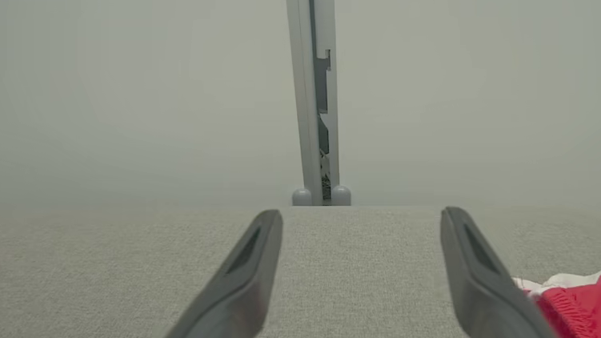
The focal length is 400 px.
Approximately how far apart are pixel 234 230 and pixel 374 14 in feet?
1.364

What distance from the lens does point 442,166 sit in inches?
28.71

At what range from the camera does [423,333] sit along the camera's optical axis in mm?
278

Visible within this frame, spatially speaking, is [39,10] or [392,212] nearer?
[392,212]

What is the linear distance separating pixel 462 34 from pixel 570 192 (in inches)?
15.28

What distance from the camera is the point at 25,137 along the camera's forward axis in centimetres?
79.5

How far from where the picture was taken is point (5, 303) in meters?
0.351

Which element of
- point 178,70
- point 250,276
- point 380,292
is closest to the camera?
point 250,276

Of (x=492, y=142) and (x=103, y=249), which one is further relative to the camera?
(x=492, y=142)

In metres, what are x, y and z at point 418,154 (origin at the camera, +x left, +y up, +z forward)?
(-0.221, 0.026, 0.728)

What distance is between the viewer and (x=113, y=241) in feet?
1.421

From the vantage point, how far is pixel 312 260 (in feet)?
1.221

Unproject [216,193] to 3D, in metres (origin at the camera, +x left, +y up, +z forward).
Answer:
(0.164, -0.049, 0.808)

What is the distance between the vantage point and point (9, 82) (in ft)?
2.467

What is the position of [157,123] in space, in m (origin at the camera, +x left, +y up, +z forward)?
(0.255, 0.080, 0.756)

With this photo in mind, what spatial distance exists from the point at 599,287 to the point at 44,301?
435 millimetres

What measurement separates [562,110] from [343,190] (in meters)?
0.429

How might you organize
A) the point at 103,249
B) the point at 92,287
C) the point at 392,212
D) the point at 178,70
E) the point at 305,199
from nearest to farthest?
the point at 92,287 → the point at 103,249 → the point at 392,212 → the point at 178,70 → the point at 305,199

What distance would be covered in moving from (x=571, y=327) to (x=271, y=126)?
0.587 meters

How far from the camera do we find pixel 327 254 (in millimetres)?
379

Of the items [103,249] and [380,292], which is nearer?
[380,292]

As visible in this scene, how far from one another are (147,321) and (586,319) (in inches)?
12.39

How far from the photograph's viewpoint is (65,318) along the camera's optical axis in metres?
0.327
